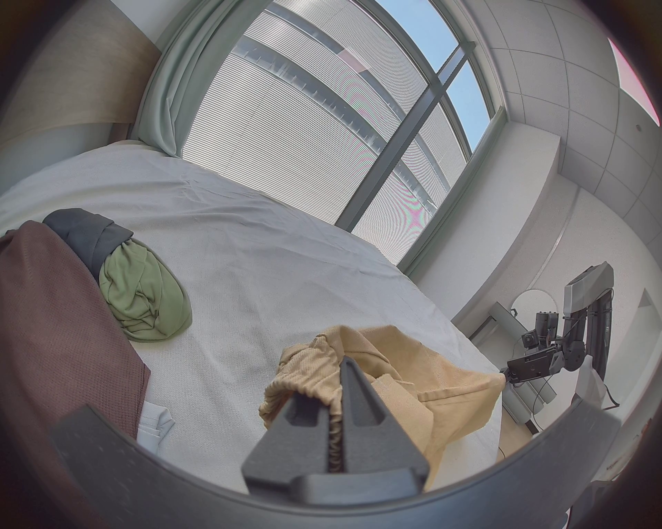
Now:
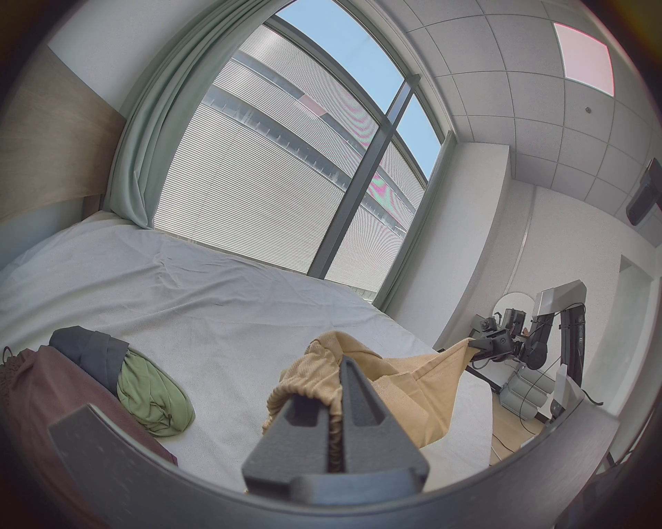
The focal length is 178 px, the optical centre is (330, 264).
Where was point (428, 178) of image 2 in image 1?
[473, 150]
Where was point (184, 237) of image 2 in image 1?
[213, 170]
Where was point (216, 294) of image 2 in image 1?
[241, 216]
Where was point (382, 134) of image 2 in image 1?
[429, 95]
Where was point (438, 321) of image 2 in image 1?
[458, 299]
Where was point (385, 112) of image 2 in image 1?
[436, 71]
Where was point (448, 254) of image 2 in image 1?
[481, 232]
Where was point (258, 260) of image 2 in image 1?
[286, 202]
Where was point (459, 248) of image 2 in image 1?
[494, 229]
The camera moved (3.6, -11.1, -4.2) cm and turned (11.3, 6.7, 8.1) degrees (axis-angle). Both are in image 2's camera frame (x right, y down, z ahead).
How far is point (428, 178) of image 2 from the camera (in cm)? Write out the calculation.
Match in image 1: (473, 150)
Lens distortion: too large to triangulate
Depth by eye ≈ 208.5 cm
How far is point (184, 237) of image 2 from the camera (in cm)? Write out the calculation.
Match in image 1: (213, 170)
Lens distortion: too large to triangulate
Depth by eye ≈ 89.0 cm
